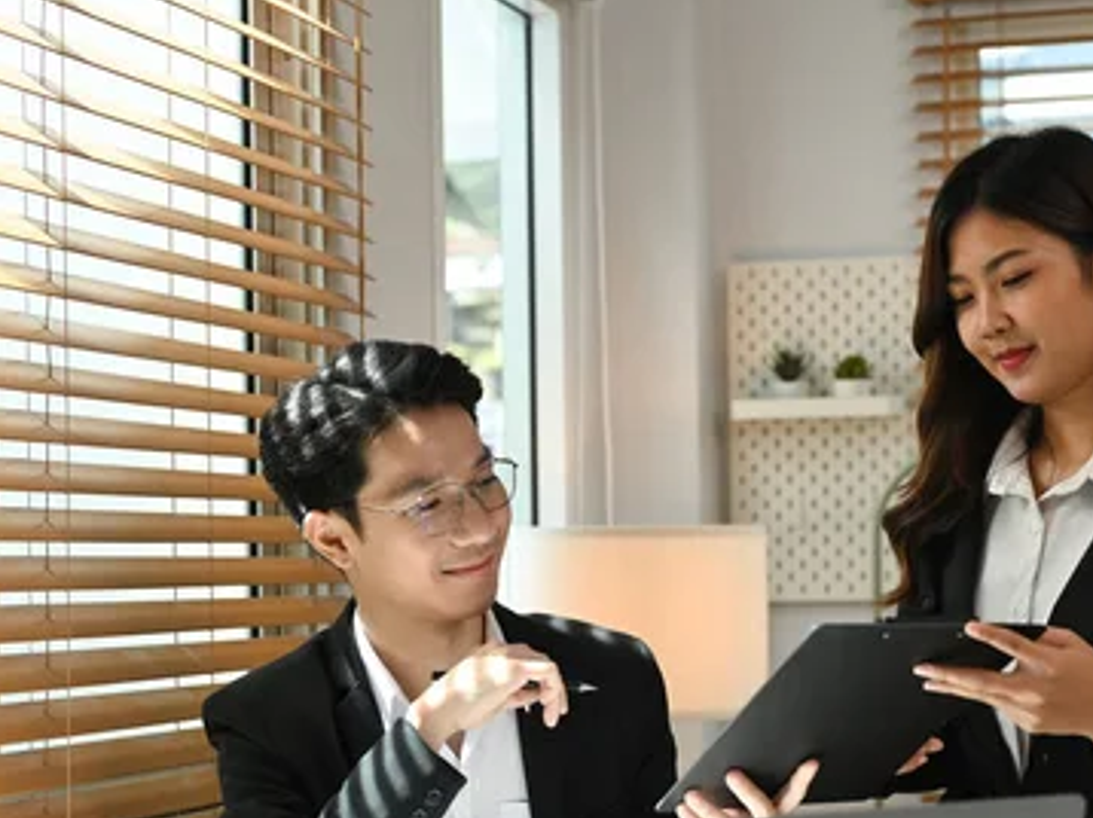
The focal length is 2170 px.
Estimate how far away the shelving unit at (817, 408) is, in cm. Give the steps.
Endpoints: (729, 411), (906, 408)
Real size ≈ 34.9 cm
Size in pixels = √((906 − 729)² + (411 − 408)²) = 177 px
Distance = focal length × real size / size in pixels = 2170 × 34.9 / 177 = 427.9 cm
